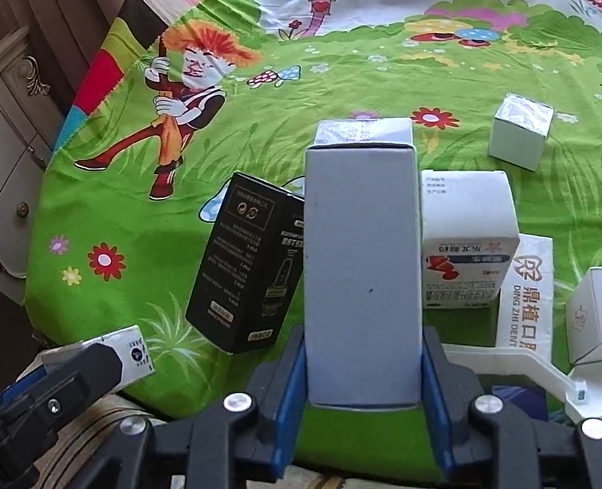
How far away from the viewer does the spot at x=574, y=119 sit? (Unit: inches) about 9.4 in
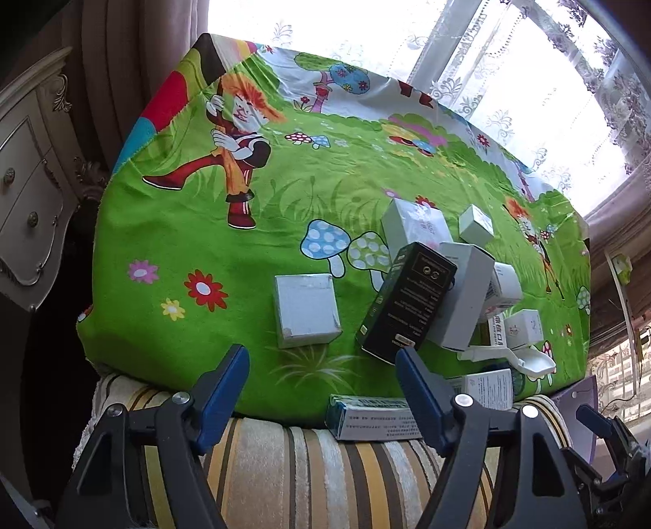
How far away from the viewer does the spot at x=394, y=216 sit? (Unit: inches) about 9.7 in
